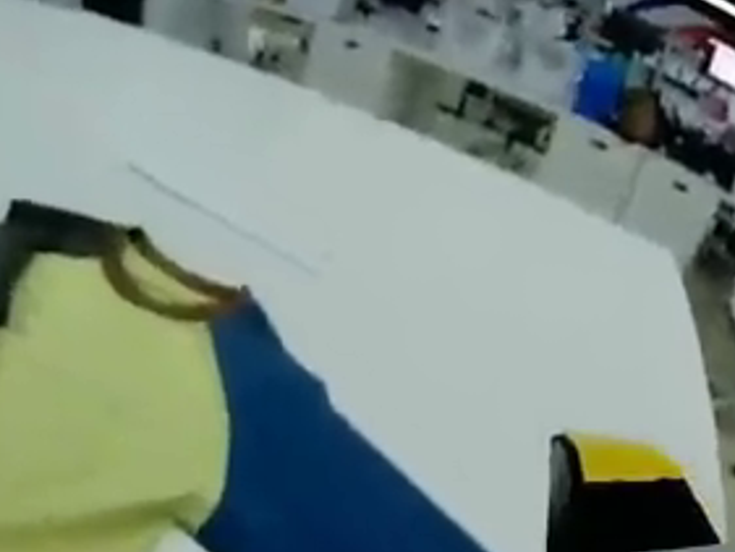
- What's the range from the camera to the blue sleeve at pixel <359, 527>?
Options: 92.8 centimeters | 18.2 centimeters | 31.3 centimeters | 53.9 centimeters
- 31.3 centimeters
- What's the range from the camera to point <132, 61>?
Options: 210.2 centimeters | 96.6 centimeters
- 96.6 centimeters
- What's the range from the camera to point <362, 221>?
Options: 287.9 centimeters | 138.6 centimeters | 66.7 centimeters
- 66.7 centimeters
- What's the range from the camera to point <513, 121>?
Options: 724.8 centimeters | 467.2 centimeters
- 467.2 centimeters
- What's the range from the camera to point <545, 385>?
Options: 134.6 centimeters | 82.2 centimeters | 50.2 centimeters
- 50.2 centimeters
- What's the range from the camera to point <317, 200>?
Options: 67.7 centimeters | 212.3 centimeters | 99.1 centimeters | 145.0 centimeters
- 67.7 centimeters
